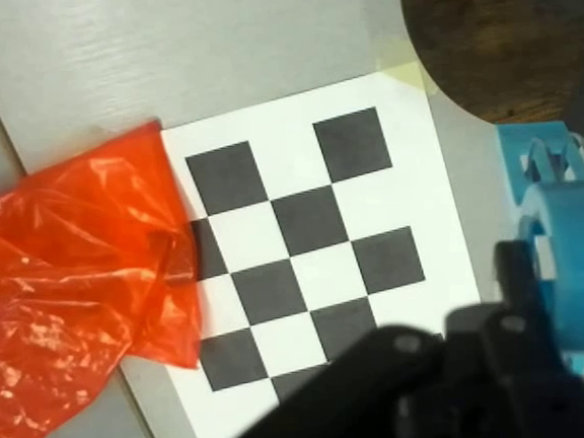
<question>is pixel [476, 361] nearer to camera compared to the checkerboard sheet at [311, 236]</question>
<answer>yes</answer>
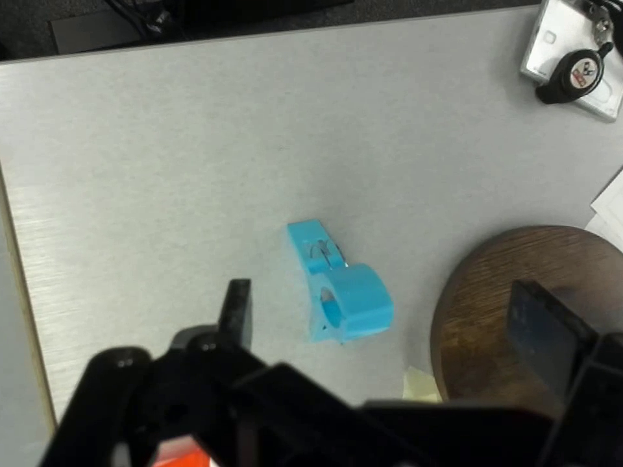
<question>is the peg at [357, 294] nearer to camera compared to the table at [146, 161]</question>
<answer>yes</answer>
